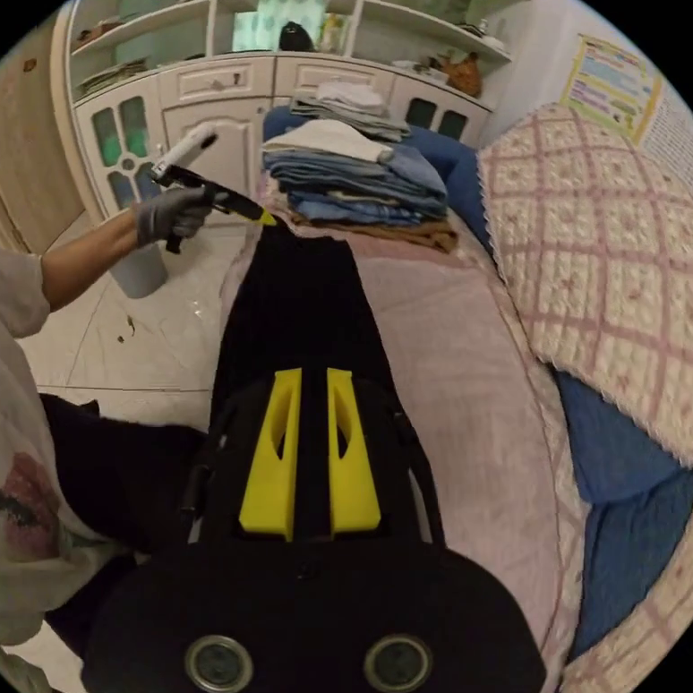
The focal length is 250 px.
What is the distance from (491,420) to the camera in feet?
1.583

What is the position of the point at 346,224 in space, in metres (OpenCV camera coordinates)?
(0.003, -0.387, 0.756)

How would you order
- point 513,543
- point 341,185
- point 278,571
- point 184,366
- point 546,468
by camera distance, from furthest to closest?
point 184,366 → point 341,185 → point 546,468 → point 513,543 → point 278,571

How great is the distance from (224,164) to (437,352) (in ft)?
5.401

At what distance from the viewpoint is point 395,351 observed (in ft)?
1.731

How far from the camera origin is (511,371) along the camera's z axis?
576mm

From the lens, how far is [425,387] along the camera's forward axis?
1.620ft

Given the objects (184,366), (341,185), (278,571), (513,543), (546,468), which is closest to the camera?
(278,571)

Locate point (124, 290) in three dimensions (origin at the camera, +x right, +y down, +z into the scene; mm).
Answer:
(-1494, -435, 1289)

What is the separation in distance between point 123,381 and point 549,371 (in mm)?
1942

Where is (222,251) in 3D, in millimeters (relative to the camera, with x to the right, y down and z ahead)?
(-918, -743, 1706)

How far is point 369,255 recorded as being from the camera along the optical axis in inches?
27.51

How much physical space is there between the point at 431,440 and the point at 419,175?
0.729m

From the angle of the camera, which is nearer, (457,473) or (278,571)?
(278,571)

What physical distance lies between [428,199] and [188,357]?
1368 mm

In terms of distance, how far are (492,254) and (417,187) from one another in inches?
14.02

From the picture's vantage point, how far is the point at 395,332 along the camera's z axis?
0.556 meters

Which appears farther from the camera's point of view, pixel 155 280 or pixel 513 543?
pixel 155 280

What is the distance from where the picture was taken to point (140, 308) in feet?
4.392

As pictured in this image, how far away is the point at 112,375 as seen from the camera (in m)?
1.072

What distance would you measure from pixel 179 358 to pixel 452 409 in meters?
1.387

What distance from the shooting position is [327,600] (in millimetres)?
34

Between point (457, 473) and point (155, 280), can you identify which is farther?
point (155, 280)
